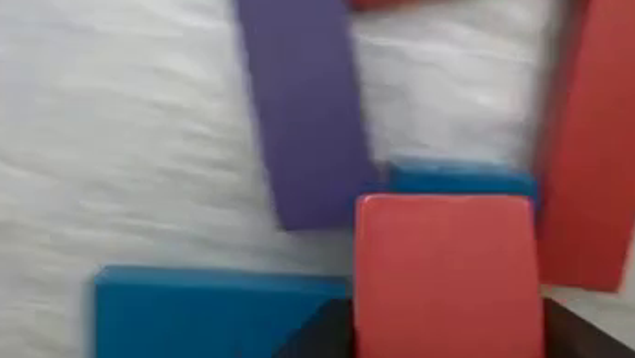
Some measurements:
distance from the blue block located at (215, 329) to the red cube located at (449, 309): 72 millimeters.
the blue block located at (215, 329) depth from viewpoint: 143 millimeters.
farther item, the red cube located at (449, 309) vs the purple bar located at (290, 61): The purple bar.
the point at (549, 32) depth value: 145 millimeters.
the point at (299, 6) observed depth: 132 millimeters.
